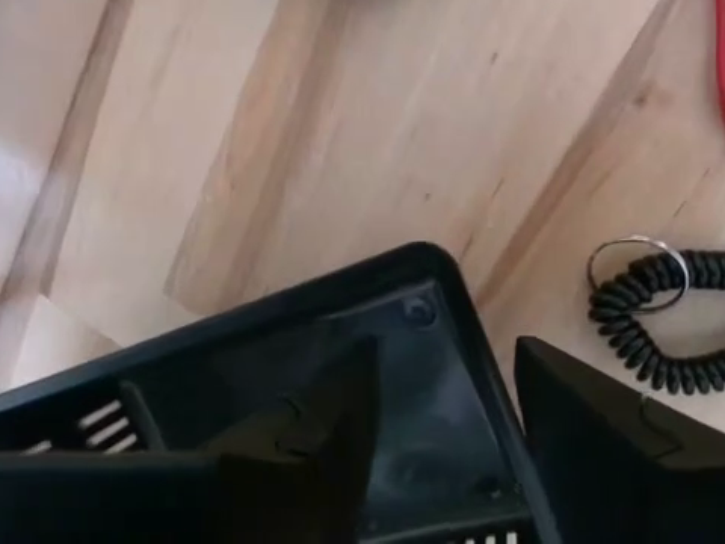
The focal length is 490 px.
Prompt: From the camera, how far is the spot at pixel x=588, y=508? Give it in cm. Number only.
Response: 7

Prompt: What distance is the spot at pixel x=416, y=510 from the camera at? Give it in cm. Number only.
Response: 13

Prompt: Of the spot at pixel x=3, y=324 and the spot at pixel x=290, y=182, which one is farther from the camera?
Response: spot at pixel x=3, y=324

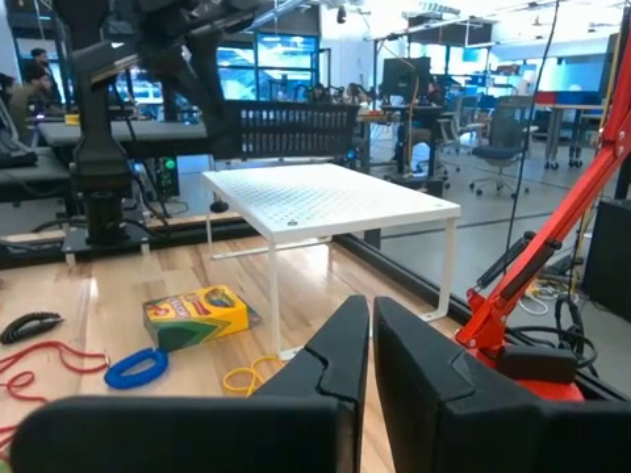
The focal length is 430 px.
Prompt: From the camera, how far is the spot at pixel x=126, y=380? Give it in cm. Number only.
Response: 39

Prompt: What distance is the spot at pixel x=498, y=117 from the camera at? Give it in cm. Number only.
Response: 401

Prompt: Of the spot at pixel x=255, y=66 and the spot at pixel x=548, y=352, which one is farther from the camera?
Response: spot at pixel x=255, y=66

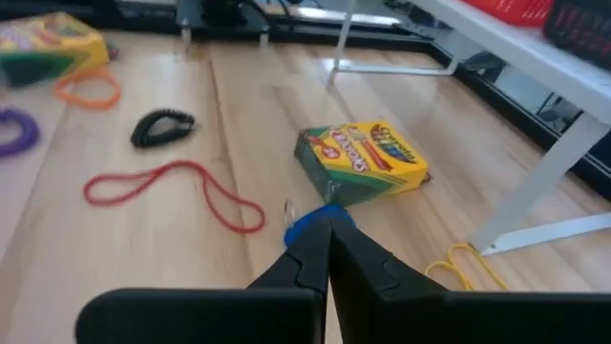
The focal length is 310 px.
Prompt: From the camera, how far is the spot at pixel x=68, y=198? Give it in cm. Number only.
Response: 21

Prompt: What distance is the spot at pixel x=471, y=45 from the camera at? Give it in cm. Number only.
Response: 48

